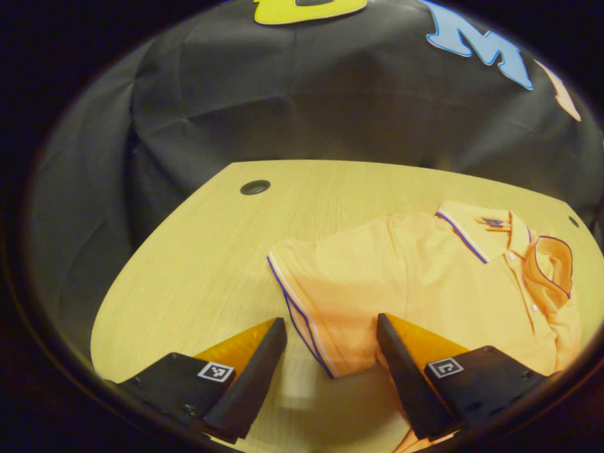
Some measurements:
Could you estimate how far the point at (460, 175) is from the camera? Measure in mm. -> 351
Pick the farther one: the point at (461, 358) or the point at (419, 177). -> point at (419, 177)
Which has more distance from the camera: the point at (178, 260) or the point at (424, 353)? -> point at (178, 260)
